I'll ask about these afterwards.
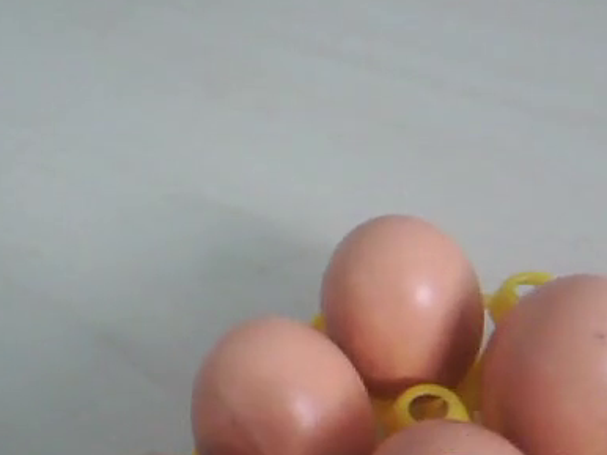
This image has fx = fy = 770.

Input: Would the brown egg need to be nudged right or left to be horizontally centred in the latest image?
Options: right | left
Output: left
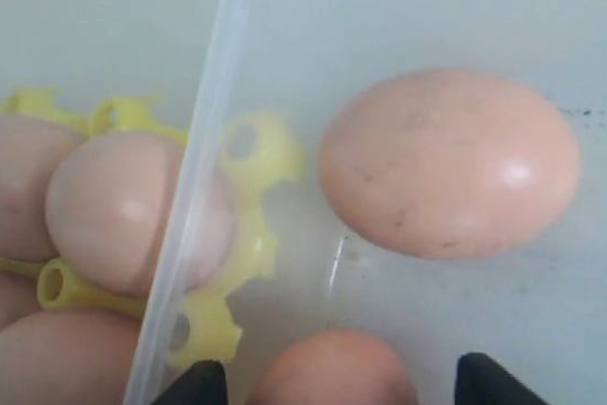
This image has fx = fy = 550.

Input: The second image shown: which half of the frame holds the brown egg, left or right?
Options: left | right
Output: right
